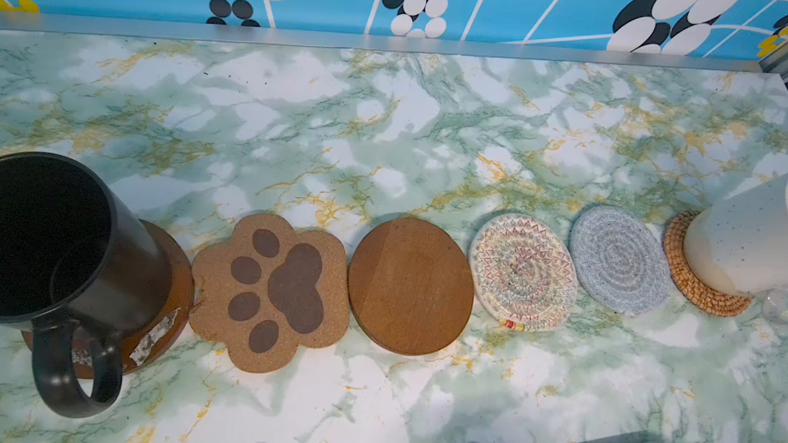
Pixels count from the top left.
1. After spinning the image a half circle, would the black mug near column 41, row 241 lie right or left of centre?
right
2. If this image had been mistakenly mirrored left-to-right, on which side of the grey-blue crocheted round near column 621, row 259 would the bare brown disc near column 411, row 286 appear, right or left?
right
3. Does nudging the grey-blue crocheted round near column 621, row 259 toward the right edge of the picture mean closing in on the bare brown disc near column 411, row 286 sideways?
no
4. Which fits the blank to make this false, closer to or farther from: 'the cream crocheted round near column 523, row 273 is ___ the camera than the black mug near column 41, row 241'?
closer to
